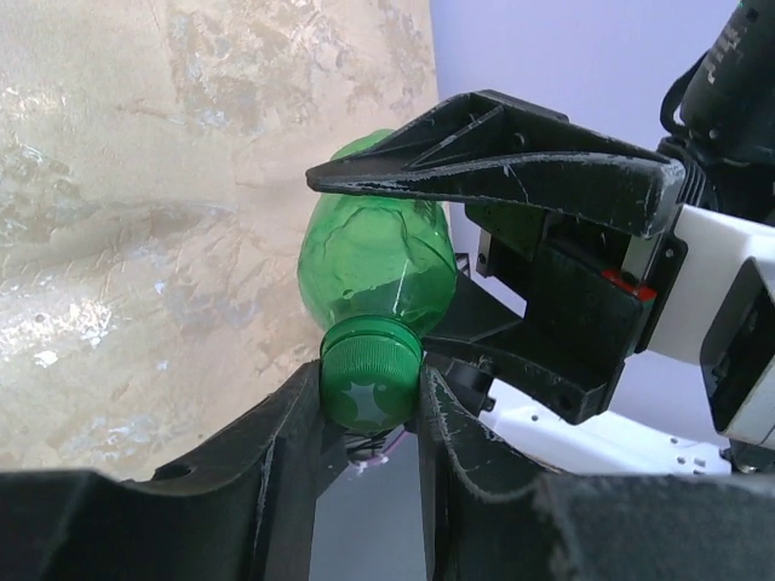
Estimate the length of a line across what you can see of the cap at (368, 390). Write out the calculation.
Actual size ~ 3.5 cm
Edges: (365, 434), (374, 316)
Apparent size = sqrt((374 - 365)**2 + (434 - 316)**2) = 118 px
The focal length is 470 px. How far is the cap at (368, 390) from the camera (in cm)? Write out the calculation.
Depth = focal length * actual size / apparent size = 470 * 3.5 / 118 = 13.9 cm
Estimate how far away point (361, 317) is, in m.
0.144
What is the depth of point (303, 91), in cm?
41.6
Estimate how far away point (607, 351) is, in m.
0.180
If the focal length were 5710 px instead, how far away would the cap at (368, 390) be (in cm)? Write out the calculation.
Depth = focal length * actual size / apparent size = 5710 * 3.5 / 118 = 169.4 cm
